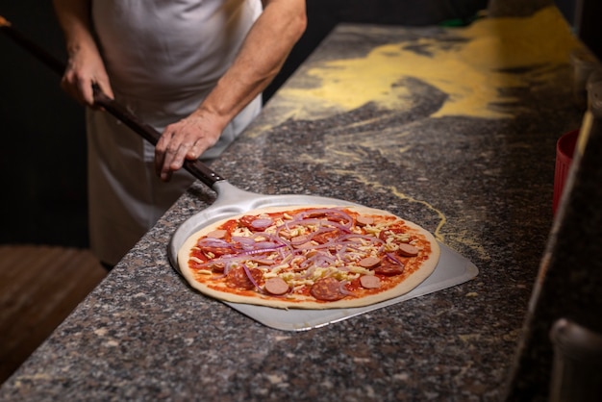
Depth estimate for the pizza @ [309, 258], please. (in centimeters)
146.2 cm
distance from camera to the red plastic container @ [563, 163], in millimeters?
1461 mm
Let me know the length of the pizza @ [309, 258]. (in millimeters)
345 mm
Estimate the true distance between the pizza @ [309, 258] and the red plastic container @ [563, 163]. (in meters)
0.358 m
